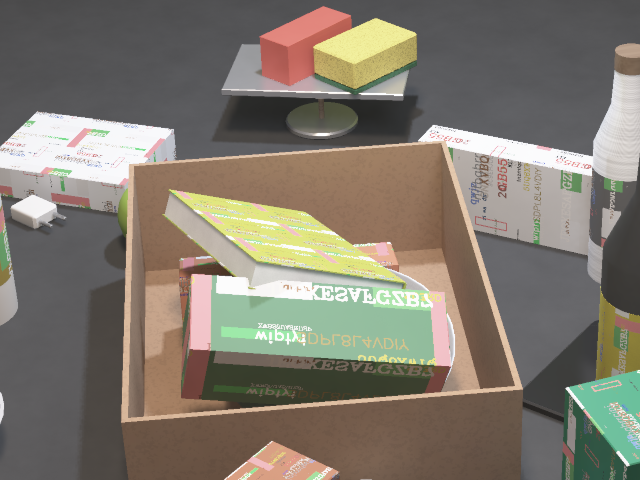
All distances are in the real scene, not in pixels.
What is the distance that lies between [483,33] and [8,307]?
2.547 ft

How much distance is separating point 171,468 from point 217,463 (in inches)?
1.37

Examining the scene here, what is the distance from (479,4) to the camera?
7.144 feet

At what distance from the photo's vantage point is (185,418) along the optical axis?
1.262 meters

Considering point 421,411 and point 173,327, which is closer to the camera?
point 421,411

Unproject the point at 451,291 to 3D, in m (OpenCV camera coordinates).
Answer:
(0.124, 0.049, 1.604)

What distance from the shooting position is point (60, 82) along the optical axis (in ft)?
6.667

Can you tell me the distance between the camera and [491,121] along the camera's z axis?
6.239ft

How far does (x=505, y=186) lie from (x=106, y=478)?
0.508 m

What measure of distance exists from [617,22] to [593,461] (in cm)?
102.5

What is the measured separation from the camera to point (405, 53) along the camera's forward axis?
1.851m

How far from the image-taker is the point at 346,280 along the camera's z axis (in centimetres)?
137.0

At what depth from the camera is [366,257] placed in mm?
1445

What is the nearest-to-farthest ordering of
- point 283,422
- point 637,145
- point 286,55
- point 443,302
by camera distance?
point 283,422
point 443,302
point 637,145
point 286,55

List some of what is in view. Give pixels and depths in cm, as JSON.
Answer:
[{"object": "block", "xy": [298, 44], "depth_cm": 183.0}, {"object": "charger", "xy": [35, 212], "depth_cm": 173.6}]

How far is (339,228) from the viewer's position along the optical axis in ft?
5.412

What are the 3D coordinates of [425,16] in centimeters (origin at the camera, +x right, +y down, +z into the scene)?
(13.3, -28.3, 215.3)

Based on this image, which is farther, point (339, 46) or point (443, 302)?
point (339, 46)
